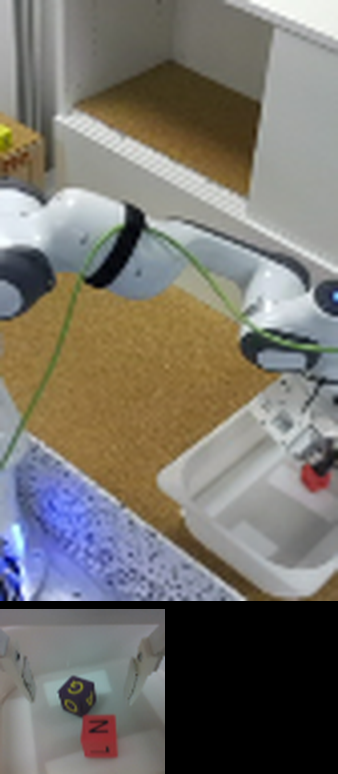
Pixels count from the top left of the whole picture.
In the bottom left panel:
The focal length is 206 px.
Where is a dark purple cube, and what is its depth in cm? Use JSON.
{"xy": [77, 694], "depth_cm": 23.2}
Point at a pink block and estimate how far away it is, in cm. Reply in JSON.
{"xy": [99, 733], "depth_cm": 19.4}
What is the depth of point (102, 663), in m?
0.317
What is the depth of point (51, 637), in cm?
28.5
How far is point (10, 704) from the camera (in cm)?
27.7
